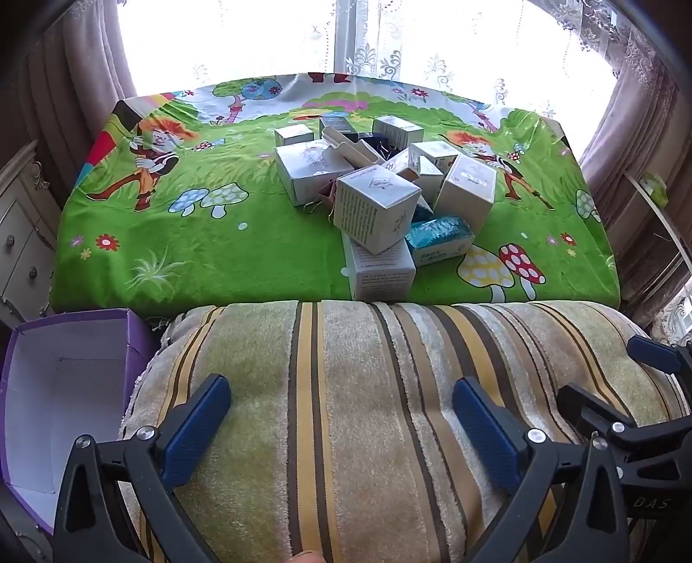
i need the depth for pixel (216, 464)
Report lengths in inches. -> ~3.0 inches
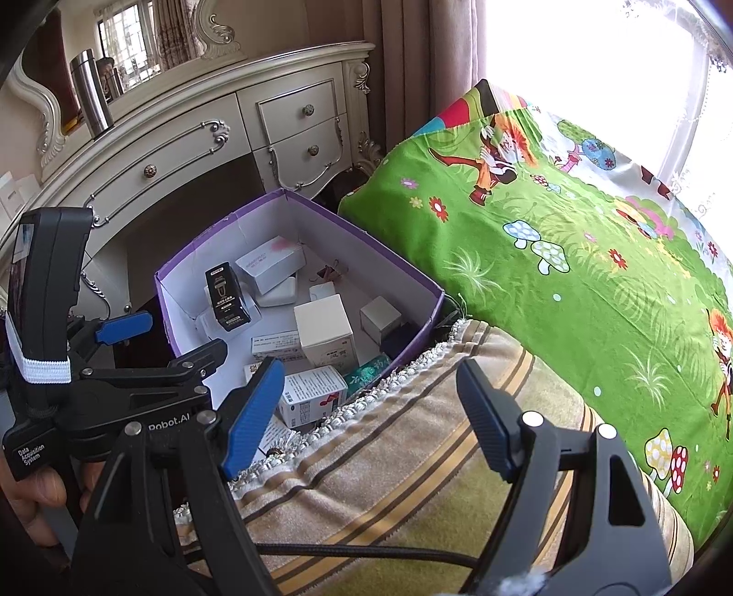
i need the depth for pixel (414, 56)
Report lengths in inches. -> ~20.1 inches
